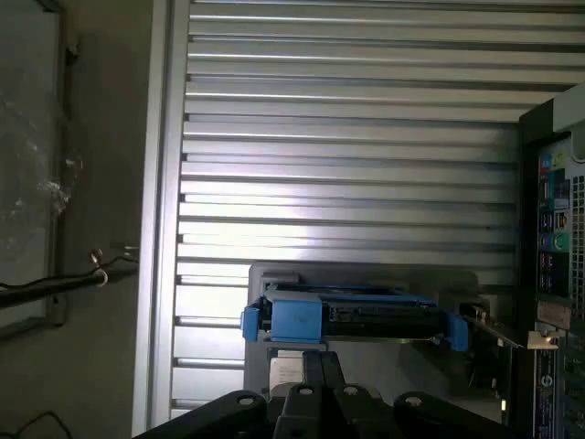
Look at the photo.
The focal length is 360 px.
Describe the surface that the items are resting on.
The items are on a silver, ridged metal surface with parallel grooves.

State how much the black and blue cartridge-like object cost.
Can't tell from the photo.

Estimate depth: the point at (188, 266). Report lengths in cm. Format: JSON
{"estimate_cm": 34.9}

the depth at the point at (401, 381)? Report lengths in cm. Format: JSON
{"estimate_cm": 32.9}

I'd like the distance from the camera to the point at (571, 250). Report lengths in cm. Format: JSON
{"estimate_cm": 28.2}

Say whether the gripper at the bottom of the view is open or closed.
The gripper appears to be closed, with its black fingers together.

